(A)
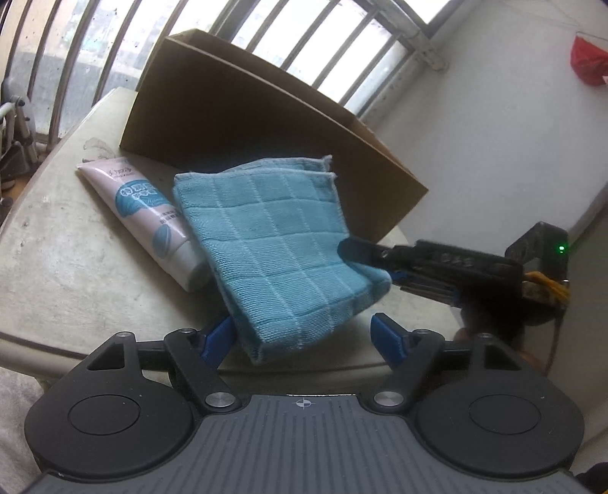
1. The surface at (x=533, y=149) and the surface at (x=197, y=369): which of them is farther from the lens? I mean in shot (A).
The surface at (x=533, y=149).
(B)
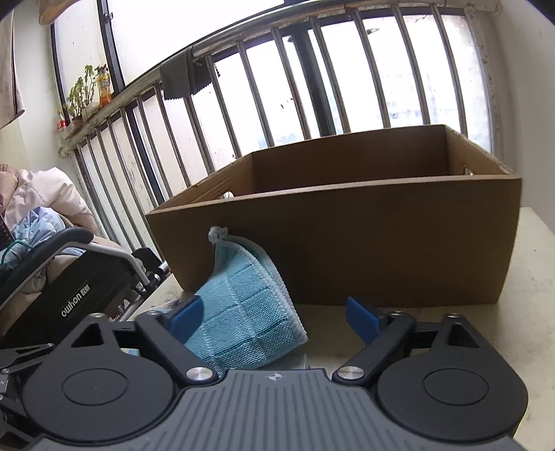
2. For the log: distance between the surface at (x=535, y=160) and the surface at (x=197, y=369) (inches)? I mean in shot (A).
33.5 inches.
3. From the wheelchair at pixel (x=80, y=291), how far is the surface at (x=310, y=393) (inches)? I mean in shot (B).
20.6 inches.
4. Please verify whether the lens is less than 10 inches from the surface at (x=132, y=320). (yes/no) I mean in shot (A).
Yes.
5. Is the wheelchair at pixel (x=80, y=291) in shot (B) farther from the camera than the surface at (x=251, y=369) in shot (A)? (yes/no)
Yes.
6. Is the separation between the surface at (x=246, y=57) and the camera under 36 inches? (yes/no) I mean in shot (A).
Yes.
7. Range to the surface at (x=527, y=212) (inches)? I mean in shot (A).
22.8 inches.
